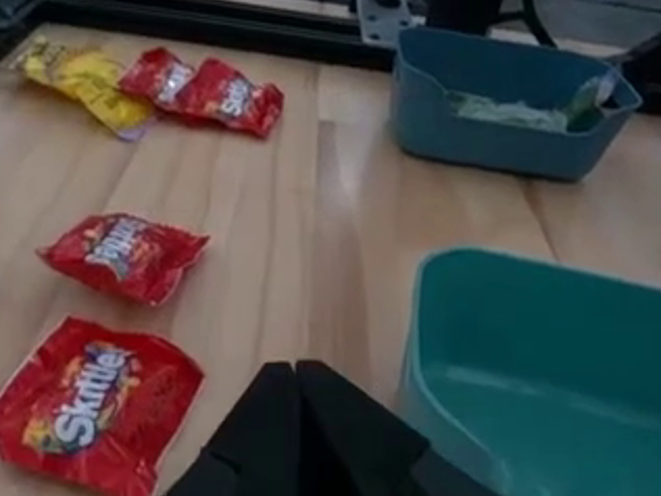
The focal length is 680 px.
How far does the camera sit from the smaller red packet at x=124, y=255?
The depth is 0.297 meters.

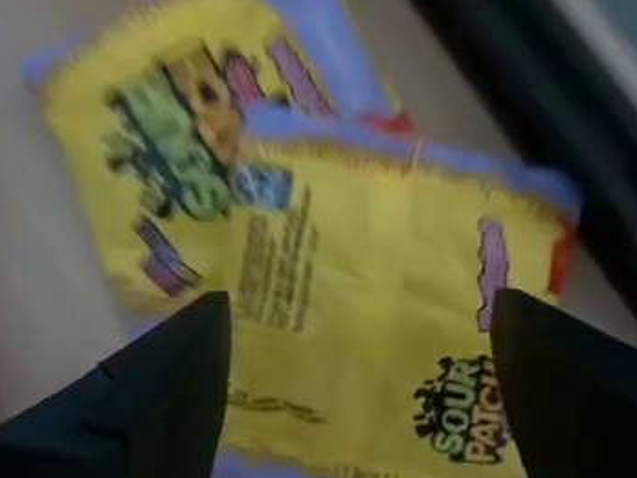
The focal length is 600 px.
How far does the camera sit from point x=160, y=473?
The depth is 0.070 meters.

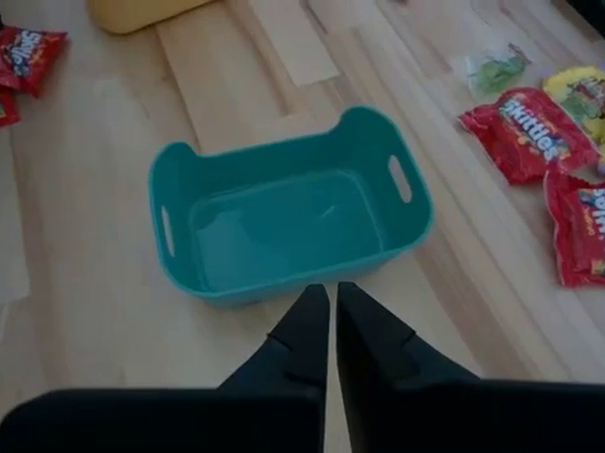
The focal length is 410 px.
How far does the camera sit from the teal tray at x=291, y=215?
The depth is 0.291 meters.

